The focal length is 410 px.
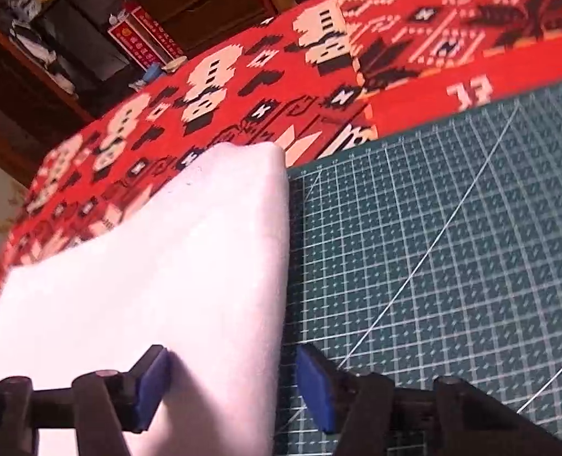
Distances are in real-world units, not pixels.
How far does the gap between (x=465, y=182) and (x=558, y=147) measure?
53mm

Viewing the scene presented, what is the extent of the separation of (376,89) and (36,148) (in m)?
2.589

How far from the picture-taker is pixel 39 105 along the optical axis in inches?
77.27

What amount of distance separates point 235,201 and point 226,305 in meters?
0.057

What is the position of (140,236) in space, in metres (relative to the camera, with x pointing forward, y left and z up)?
(0.225, 0.080, -0.004)

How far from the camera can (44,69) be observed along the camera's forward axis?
1632 mm

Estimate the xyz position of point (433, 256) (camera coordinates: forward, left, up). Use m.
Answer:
(0.170, -0.066, -0.011)

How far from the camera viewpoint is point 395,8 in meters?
0.308

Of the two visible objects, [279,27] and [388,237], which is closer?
[388,237]

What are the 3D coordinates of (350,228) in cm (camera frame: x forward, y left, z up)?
(20.1, -3.4, 0.0)

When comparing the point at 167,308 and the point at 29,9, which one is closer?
the point at 167,308

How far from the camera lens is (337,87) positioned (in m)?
0.279

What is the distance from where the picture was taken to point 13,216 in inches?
58.36

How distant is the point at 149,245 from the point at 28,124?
2.534 metres

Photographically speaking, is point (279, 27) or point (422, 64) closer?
point (422, 64)

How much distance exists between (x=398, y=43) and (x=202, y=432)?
27.8 centimetres

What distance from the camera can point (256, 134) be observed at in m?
0.293

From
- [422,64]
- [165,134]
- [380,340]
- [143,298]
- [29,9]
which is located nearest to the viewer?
[380,340]

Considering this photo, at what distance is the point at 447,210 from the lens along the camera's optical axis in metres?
0.179

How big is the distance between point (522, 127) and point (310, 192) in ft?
0.402

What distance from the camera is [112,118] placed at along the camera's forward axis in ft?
1.594

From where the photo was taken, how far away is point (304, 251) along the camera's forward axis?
208 mm

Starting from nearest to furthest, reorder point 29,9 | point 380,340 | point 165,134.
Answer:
point 380,340 → point 165,134 → point 29,9
